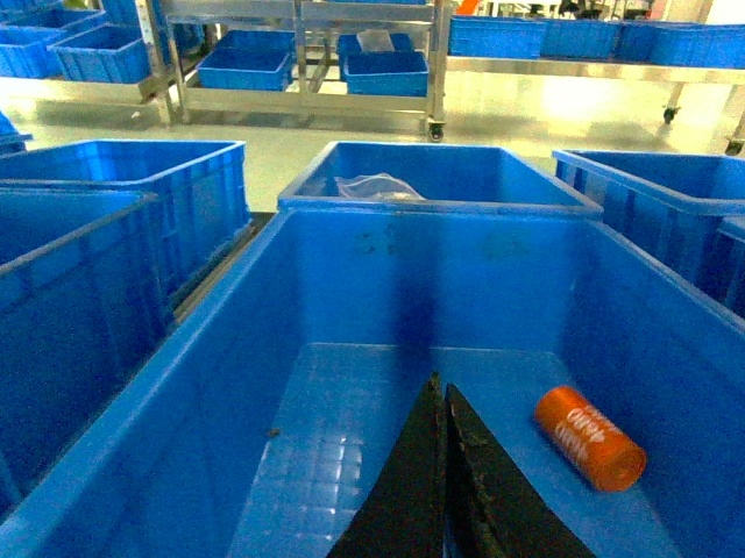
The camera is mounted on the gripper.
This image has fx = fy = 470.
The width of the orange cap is 4.3 cm.
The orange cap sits 34.9 cm from the camera.
